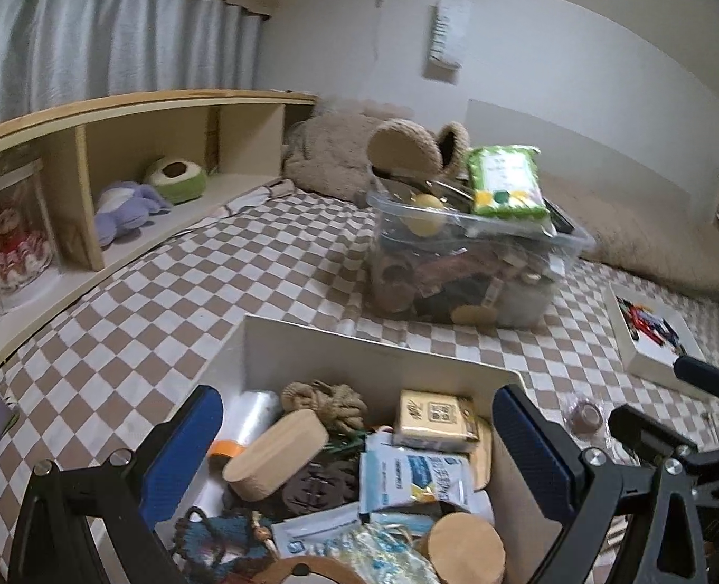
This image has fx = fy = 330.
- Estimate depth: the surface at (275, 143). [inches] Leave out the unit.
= 36.8
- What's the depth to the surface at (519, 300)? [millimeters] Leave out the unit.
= 509
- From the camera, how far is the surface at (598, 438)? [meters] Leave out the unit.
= 0.317
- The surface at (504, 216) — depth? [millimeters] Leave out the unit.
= 408
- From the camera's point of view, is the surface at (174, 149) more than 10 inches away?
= yes
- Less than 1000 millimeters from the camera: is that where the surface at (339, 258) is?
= yes
